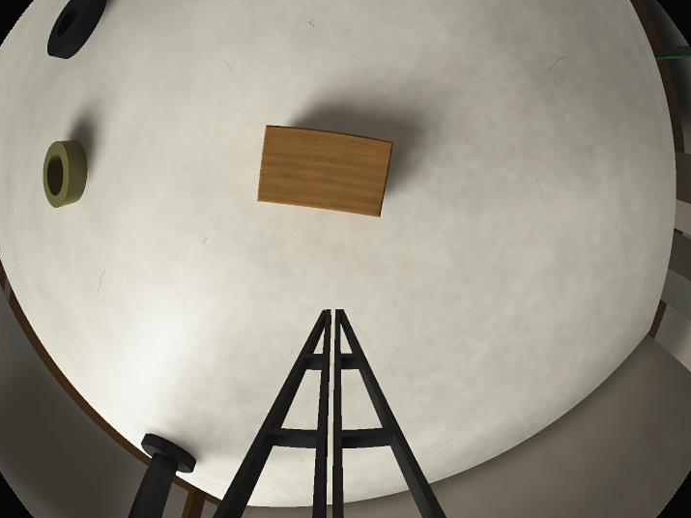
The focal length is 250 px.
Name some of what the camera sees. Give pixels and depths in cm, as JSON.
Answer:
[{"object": "block", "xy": [324, 169], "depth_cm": 9.8}]

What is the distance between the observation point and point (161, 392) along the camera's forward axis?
0.183m

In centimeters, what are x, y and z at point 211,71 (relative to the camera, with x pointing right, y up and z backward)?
(-7.4, 10.4, -9.8)

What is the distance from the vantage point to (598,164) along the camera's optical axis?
122 millimetres

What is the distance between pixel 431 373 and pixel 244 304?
14.9cm

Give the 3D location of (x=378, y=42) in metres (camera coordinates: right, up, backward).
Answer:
(0.018, 0.116, -0.099)

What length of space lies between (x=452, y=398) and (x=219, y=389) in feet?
0.687

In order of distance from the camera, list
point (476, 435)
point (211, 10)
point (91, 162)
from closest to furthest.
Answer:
point (211, 10)
point (91, 162)
point (476, 435)

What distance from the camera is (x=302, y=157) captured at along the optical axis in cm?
9.6

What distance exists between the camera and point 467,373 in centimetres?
18.4

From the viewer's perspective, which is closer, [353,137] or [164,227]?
[353,137]

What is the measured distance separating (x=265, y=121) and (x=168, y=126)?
0.204 feet

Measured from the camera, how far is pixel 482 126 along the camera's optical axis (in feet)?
0.382

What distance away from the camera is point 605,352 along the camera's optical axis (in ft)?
0.701

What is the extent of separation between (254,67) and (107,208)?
0.138 metres

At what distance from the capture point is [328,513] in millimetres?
311

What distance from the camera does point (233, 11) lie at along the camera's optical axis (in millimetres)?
84

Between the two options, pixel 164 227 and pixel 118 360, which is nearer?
pixel 164 227
